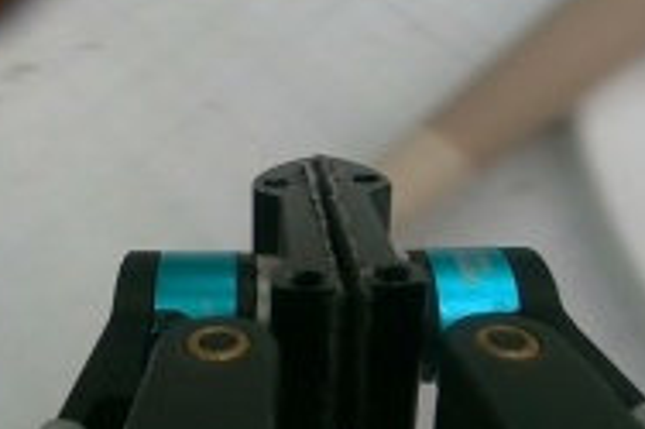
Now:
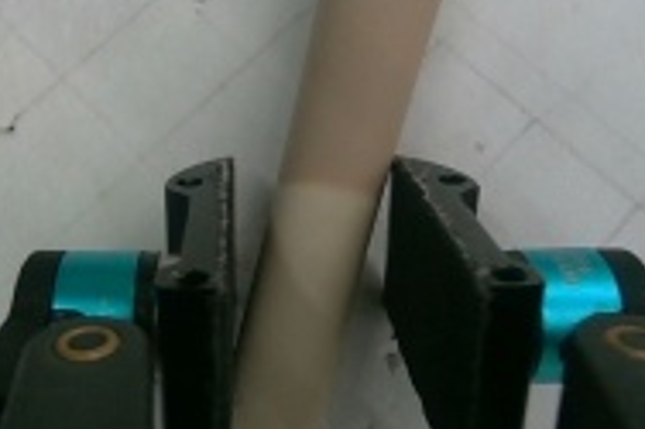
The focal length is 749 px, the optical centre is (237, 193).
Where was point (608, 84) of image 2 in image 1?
[470, 3]
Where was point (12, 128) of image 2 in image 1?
[94, 43]
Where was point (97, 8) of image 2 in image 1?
out of view
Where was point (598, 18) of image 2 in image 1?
out of view
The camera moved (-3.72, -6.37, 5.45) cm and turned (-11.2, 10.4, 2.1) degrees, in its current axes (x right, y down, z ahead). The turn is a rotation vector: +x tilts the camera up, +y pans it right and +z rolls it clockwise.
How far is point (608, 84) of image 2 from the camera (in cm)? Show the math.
Same point in image 1: (470, 3)
Lens distortion: small
With the camera's turn undone = (470, 3) rotated by (11.2, -10.4, -2.1) degrees = (328, -159)
Shift in x = 328 - 608 = -280 px
Pixels from centre = 328 - 237 = 91 px
Depth = (focal length * move right - pixels from centre * move ahead) / shift = (749 * (-3.72) - 91 * 5.45) / (-280) = (-2786.28 - 495.95) / (-280) = -3282.23 / (-280) = 11.7 cm
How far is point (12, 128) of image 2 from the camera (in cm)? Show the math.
Same point in image 1: (94, 43)
Lens distortion: small
With the camera's turn undone = (94, 43) rotated by (11.2, -10.4, -2.1) degrees = (-77, -123)
Shift in y = -123 - 128 = -251 px
Pixels from centre = -123 - 193 = -316 px
Depth = (focal length * move down - pixels from centre * move ahead) / shift = (749 * (-6.37) - (-316) * 5.45) / (-251) = (-4771.13 - (-1722.2)) / (-251) = -3048.93 / (-251) = 12.1 cm
